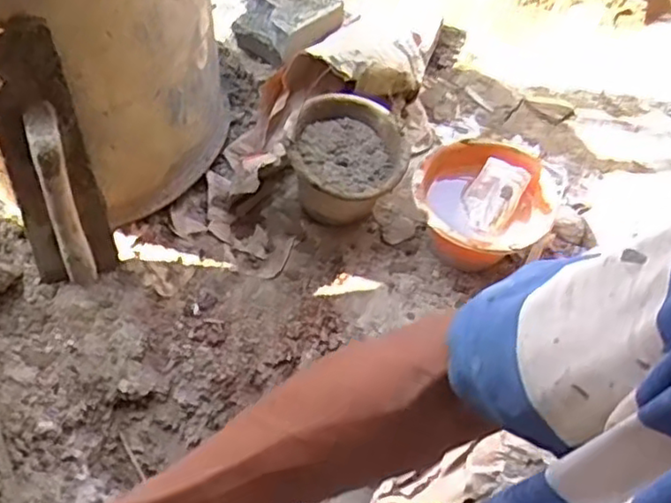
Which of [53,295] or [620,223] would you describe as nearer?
[53,295]

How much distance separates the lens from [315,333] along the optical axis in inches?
49.70

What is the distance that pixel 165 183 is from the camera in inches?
49.79

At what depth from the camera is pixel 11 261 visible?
3.853 feet

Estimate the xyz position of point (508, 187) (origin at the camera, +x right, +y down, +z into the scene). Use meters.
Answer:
(0.306, -0.113, 1.189)

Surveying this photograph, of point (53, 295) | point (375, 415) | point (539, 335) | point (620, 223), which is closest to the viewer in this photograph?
point (539, 335)

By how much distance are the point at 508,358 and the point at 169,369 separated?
0.977 metres

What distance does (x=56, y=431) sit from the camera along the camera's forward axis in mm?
1090

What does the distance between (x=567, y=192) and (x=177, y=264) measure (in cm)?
78.3

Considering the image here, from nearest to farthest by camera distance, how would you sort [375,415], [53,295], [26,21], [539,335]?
[539,335] → [375,415] → [26,21] → [53,295]

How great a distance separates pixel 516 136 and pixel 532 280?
3.883 ft

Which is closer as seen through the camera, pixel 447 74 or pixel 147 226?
pixel 147 226

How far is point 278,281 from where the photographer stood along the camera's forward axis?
50.58 inches

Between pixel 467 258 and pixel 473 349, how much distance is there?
0.964 meters

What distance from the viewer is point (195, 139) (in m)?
1.258

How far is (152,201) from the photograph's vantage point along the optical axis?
126.0cm

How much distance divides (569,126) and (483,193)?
18.05 inches

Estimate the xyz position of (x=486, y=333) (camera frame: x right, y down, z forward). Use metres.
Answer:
(0.073, 0.040, 0.328)

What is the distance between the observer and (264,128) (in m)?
1.383

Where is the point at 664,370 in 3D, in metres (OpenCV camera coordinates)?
(0.116, 0.042, 0.240)

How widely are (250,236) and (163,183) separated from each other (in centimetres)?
19.0

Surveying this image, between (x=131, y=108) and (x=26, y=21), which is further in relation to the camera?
(x=131, y=108)

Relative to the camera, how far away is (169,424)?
1214 millimetres
